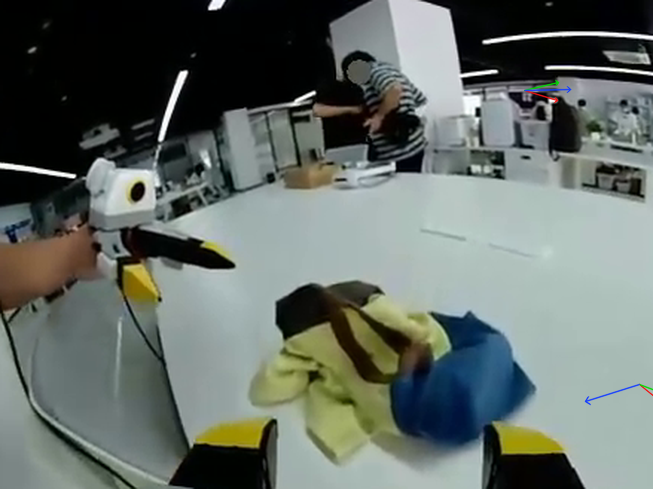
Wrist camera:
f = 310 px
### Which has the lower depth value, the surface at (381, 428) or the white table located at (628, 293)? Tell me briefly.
the surface at (381, 428)

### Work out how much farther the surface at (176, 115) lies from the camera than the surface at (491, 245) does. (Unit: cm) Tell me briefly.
by 466.3 cm

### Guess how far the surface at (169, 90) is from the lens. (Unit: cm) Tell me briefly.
That's 440.1 cm.

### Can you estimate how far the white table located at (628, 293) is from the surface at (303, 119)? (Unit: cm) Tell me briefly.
Somewhere around 592.4 cm.

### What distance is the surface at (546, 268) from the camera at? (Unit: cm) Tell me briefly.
Roughly 41.0 cm from the viewpoint.

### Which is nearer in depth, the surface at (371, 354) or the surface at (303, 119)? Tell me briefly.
The surface at (371, 354) sits closer.

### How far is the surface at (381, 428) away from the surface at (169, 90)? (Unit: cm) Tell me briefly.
That's roughly 572.1 cm.

